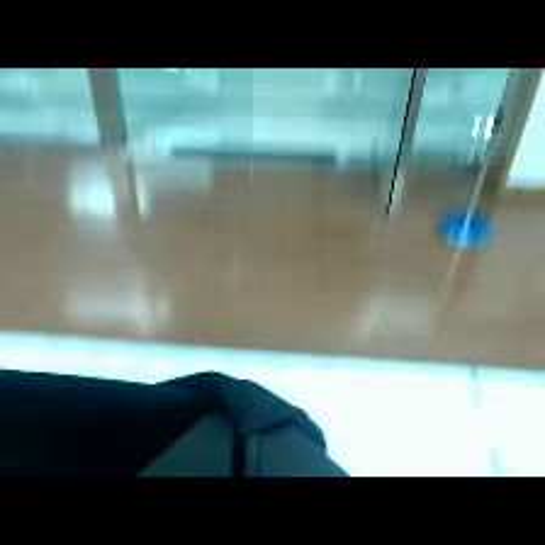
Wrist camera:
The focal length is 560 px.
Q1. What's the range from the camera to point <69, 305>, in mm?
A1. About 925 mm

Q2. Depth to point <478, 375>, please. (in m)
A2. About 0.81 m

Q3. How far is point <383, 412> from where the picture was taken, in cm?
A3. About 77 cm

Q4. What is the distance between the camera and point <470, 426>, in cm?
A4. About 75 cm

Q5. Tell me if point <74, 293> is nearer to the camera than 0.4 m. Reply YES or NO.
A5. NO

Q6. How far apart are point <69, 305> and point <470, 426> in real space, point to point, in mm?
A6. About 637 mm

